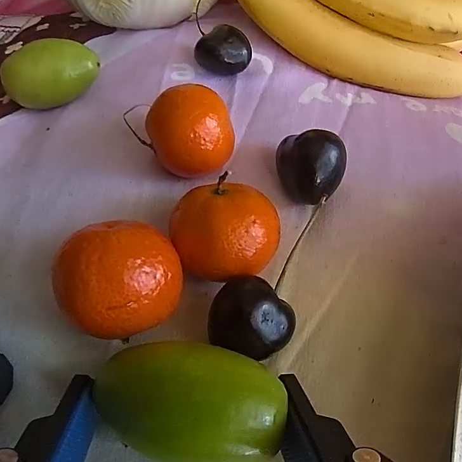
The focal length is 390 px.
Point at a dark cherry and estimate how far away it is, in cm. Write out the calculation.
Location: (249, 316)
Endpoints: (212, 302), (293, 332)
Span in the image = sqrt((293 - 212)**2 + (332 - 302)**2) = 86 px
True span ~ 2.6 cm
Depth = focal length * true span / span in the image = 390 * 2.6 / 86 = 11.8 cm
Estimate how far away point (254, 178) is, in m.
0.149
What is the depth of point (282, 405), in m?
0.095
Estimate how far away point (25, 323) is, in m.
0.130
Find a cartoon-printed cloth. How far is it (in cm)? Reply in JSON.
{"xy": [59, 176], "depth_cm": 15.6}
